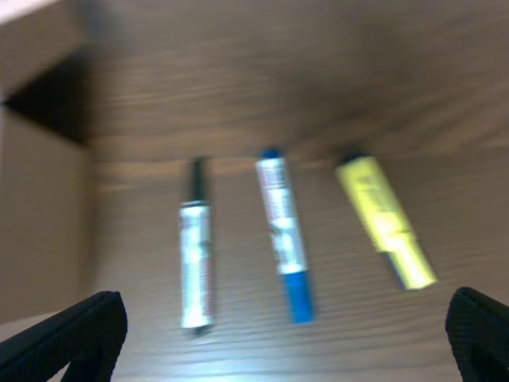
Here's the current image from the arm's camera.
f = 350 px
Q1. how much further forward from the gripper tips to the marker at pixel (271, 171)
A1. Approximately 19.6 centimetres

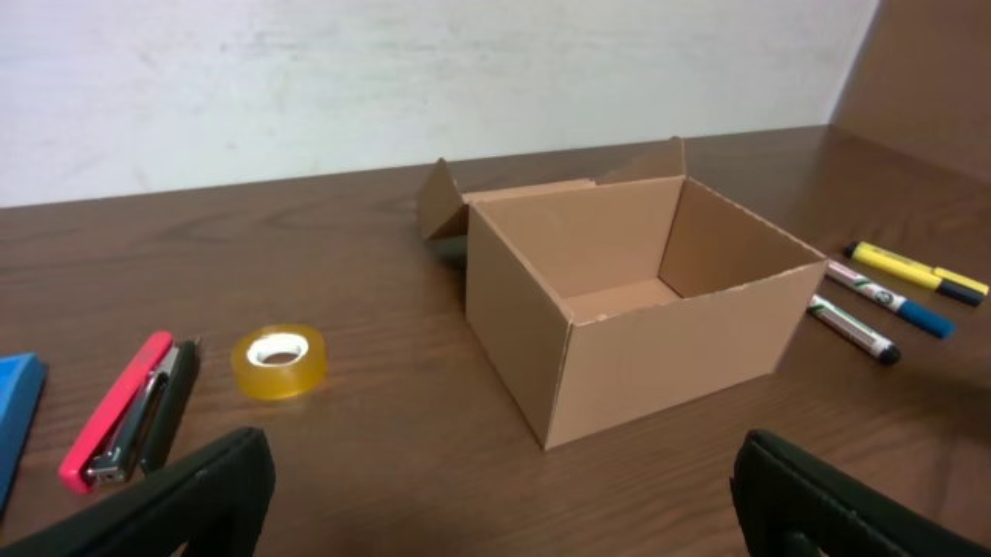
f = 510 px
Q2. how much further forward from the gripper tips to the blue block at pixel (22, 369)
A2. Approximately 16.6 centimetres

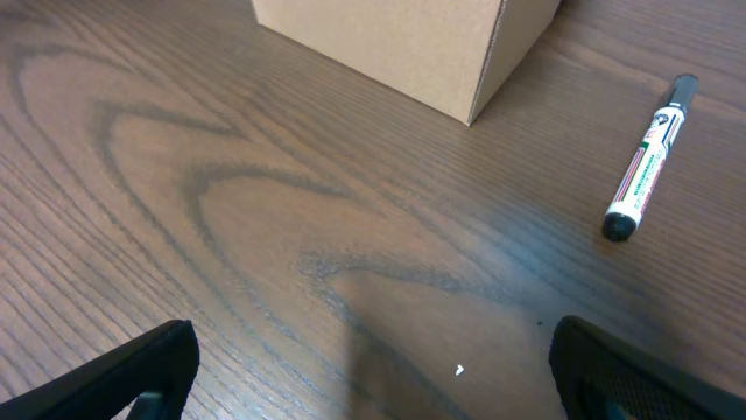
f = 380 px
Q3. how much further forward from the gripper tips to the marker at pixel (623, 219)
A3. Approximately 10.1 centimetres

